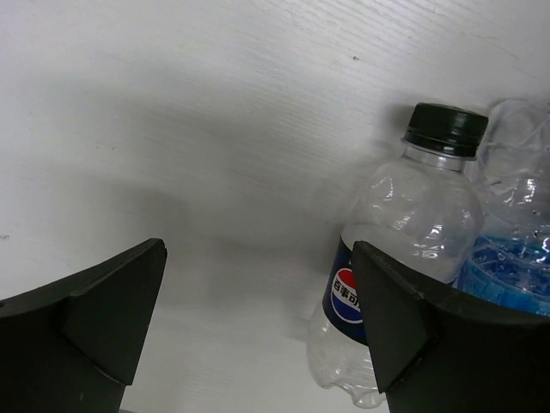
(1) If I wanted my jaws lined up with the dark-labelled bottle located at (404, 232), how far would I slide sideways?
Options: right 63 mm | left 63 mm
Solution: right 63 mm
